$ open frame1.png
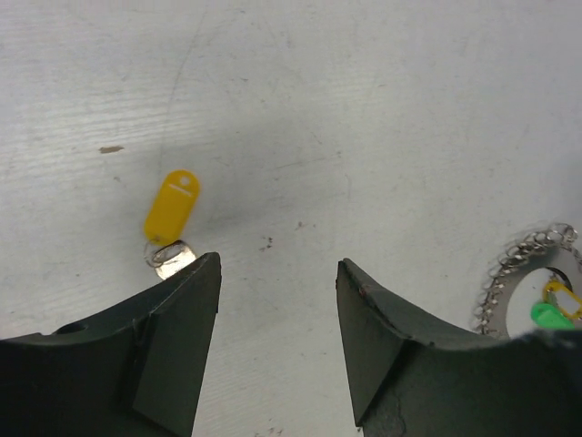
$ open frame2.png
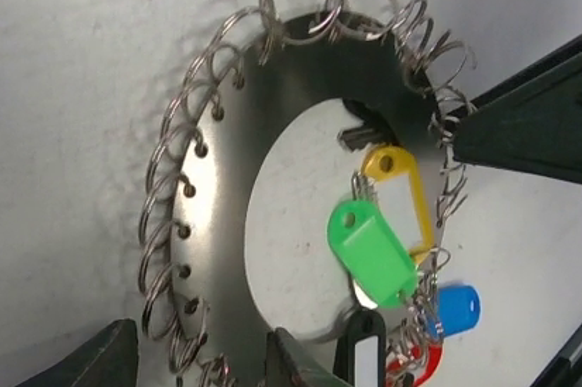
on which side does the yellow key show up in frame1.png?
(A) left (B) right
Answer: A
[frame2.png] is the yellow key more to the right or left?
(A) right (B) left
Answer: A
